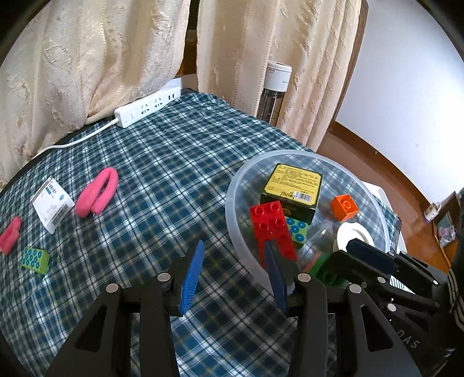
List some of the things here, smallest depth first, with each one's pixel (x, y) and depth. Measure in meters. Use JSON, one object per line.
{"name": "red toy block", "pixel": [268, 219], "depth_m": 0.170}
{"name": "green toy block", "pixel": [297, 229], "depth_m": 0.185}
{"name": "pink foam loop", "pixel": [96, 196], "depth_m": 0.186}
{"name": "yellow and black box", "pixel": [297, 190], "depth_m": 0.192}
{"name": "orange toy block", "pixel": [344, 208], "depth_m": 0.208}
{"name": "clear plastic bowl", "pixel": [244, 189], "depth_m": 0.235}
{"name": "white power strip", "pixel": [126, 115], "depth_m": 0.304}

